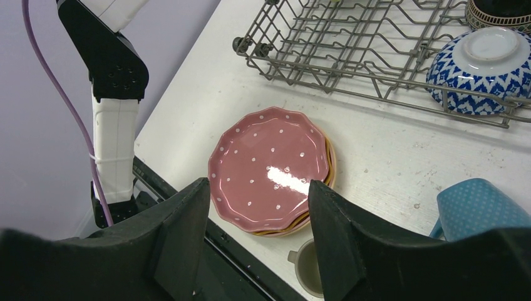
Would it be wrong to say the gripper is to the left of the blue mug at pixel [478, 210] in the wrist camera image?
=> No.
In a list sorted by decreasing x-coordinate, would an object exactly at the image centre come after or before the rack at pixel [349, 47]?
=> After.
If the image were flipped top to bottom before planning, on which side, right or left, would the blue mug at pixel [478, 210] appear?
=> Right.
